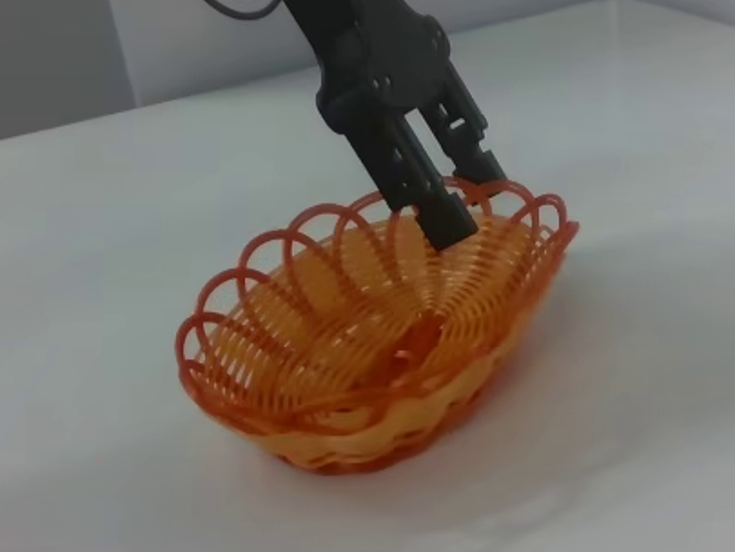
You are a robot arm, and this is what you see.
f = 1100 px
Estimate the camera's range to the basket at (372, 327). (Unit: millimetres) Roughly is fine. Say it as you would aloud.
four hundred eighteen millimetres
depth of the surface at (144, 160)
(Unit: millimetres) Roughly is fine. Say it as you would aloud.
six hundred eighty-nine millimetres
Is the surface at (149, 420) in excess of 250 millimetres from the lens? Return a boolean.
true
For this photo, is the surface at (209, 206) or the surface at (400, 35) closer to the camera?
the surface at (400, 35)
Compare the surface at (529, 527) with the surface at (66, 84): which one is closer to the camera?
the surface at (529, 527)
